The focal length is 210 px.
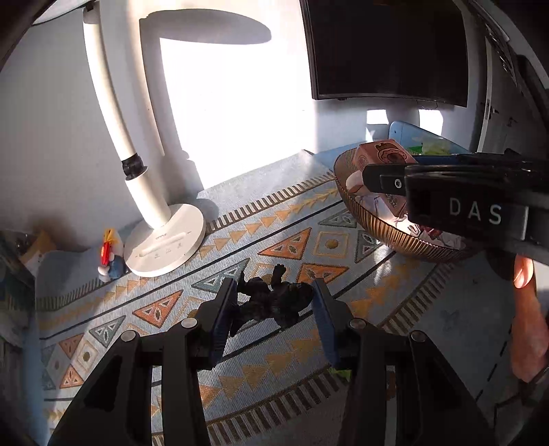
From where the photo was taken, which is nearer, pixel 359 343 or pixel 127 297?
pixel 359 343

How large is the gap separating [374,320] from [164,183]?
414 millimetres

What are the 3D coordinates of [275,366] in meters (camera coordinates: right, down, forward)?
(0.003, 0.134, 0.177)

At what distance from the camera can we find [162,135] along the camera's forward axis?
31.6 centimetres

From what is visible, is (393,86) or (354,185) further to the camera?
(393,86)

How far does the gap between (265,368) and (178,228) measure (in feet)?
0.816

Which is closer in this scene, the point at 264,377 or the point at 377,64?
the point at 264,377

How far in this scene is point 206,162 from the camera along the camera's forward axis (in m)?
0.391

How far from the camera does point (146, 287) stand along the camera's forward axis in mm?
262

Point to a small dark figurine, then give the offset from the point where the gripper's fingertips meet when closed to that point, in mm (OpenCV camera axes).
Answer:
(270, 298), offset (-1, 2, -21)

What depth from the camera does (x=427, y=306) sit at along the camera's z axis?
0.616 ft

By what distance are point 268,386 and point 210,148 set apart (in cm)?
39.4

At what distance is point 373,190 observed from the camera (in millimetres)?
124

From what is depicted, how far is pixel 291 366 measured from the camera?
17.5 cm

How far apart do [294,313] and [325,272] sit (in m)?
0.145

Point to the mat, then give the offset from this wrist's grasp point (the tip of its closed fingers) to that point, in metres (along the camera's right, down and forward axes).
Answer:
(301, 246), offset (0.040, -0.012, 0.155)

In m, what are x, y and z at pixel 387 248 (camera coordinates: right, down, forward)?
(0.159, 0.026, 0.261)

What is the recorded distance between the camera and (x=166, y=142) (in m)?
0.329

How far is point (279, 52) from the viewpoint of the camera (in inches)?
12.09
